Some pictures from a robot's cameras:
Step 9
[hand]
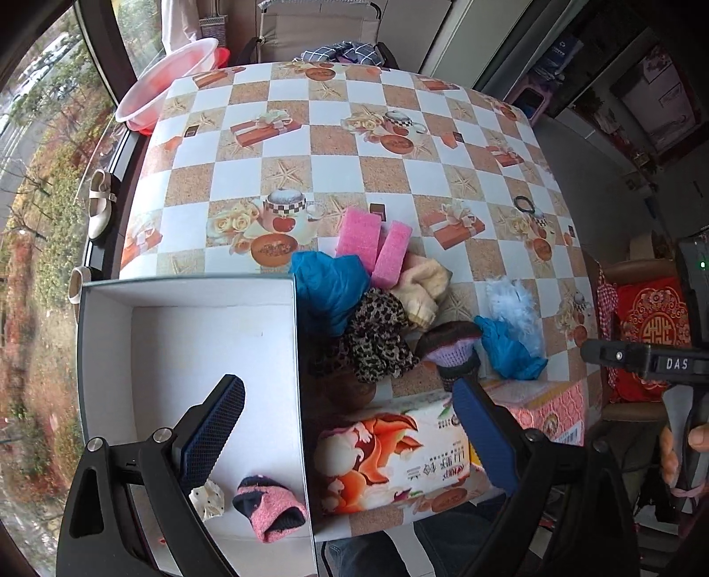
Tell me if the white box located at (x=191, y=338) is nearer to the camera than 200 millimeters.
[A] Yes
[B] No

B

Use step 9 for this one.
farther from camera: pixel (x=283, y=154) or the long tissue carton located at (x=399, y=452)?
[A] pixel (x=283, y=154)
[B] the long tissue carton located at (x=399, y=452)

A

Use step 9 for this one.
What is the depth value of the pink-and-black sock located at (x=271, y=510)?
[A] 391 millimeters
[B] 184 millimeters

B

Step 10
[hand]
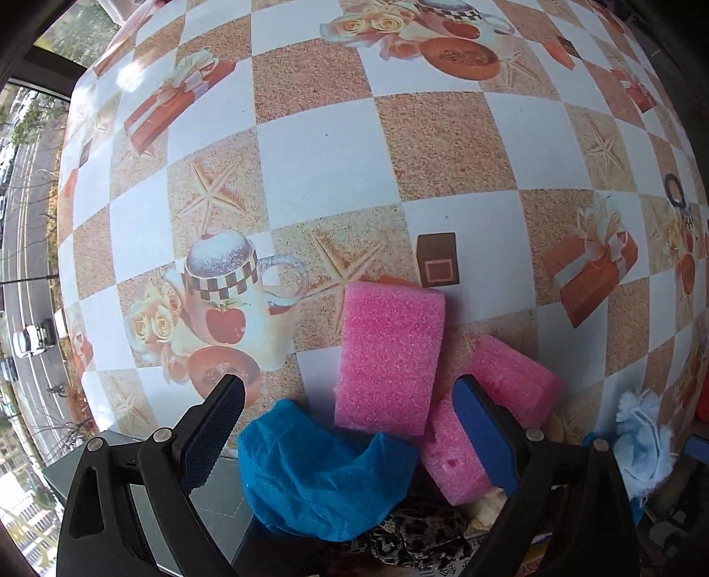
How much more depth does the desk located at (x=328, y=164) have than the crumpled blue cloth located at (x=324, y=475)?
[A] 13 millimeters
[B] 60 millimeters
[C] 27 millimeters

C

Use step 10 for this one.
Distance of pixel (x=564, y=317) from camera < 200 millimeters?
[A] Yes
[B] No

A

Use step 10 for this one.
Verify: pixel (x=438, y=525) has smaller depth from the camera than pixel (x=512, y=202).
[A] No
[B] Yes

B

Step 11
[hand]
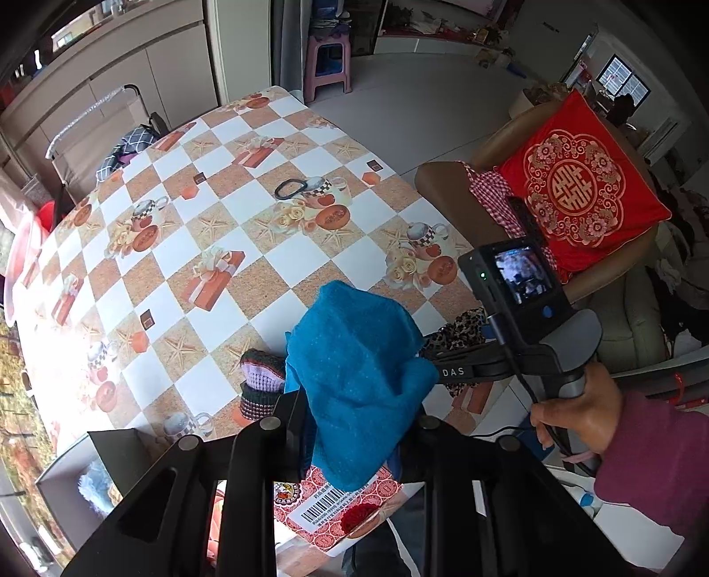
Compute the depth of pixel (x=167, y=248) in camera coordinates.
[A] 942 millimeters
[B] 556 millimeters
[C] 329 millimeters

C

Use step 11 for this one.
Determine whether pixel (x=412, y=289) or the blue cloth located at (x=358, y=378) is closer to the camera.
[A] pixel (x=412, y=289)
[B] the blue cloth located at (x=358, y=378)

B

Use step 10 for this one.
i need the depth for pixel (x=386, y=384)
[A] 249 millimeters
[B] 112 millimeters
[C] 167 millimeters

B

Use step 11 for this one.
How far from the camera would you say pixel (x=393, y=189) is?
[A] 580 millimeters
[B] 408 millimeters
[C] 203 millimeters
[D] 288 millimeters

B

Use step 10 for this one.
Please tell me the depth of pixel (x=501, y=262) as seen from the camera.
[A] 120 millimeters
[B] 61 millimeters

A

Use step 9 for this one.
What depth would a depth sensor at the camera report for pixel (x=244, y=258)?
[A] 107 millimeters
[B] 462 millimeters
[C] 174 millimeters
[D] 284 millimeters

D

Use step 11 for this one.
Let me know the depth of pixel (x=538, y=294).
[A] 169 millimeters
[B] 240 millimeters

A

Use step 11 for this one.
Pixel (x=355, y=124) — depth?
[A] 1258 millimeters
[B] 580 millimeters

A

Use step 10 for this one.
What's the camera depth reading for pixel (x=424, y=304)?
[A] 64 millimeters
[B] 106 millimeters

B

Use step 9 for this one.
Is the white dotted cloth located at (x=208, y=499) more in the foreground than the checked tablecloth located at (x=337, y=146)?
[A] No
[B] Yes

B

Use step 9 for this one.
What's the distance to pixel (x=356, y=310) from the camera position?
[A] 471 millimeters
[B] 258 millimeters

B

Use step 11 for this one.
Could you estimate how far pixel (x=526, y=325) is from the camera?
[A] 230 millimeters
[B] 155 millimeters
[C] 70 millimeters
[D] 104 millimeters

B

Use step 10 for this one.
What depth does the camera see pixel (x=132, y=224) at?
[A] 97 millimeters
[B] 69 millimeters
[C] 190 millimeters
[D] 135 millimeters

D

